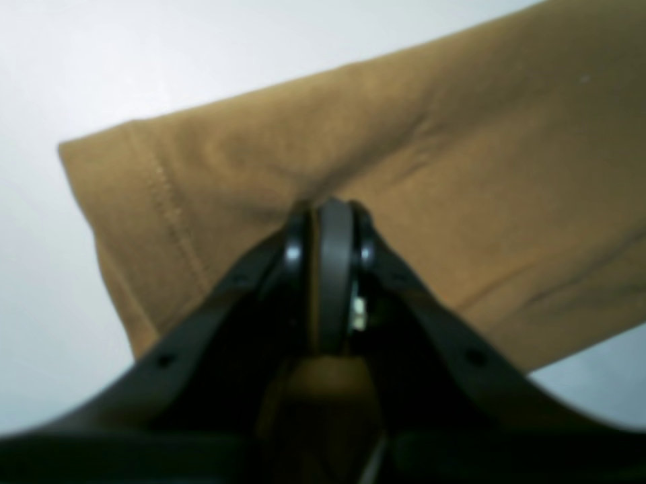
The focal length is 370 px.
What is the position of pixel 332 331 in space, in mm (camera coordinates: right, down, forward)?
(3, 25, 101)

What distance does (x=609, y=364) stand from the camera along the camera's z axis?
7.05 inches

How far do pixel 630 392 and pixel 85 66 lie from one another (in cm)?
28.1

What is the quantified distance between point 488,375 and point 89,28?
15.3cm

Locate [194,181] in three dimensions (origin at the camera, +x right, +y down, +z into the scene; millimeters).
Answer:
(-44, -21, 125)

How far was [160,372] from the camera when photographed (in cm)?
6.1

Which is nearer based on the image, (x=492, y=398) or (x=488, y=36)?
(x=492, y=398)

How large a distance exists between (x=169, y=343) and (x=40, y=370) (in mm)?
104

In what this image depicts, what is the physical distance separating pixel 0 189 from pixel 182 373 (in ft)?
0.367

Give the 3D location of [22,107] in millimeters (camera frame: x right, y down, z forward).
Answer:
(-99, -44, 120)

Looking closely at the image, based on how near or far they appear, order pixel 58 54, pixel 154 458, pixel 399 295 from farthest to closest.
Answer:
pixel 58 54
pixel 399 295
pixel 154 458

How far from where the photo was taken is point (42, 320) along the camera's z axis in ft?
0.430

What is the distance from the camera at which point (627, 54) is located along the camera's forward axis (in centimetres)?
15.3

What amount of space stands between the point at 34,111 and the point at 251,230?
0.081m

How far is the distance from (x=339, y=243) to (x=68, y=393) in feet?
0.399

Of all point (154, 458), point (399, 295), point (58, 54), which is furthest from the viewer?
point (58, 54)

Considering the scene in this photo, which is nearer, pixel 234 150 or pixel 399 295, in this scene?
pixel 399 295

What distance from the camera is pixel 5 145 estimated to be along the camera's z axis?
0.395 ft

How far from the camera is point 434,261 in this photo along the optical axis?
0.473 ft

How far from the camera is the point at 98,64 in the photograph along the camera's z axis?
123mm

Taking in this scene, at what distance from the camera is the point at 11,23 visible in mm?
116

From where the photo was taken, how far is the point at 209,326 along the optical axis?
0.238 feet

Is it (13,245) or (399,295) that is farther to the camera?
(13,245)
